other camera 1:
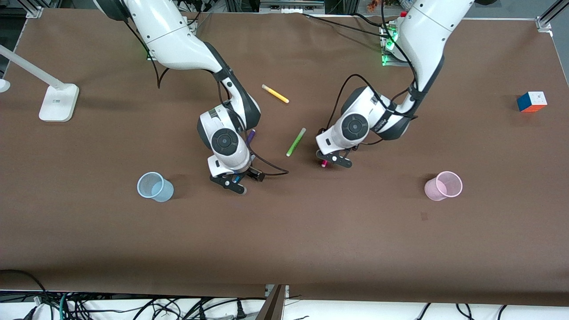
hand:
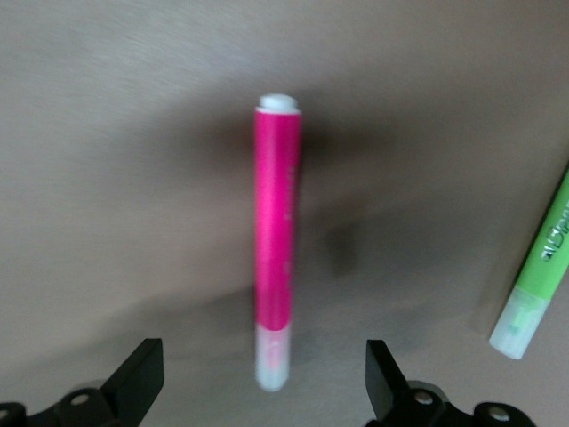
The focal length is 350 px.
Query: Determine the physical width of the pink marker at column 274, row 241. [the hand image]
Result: 1.6 cm
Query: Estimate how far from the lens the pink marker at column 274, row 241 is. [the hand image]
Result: Roughly 14.3 cm from the viewpoint.
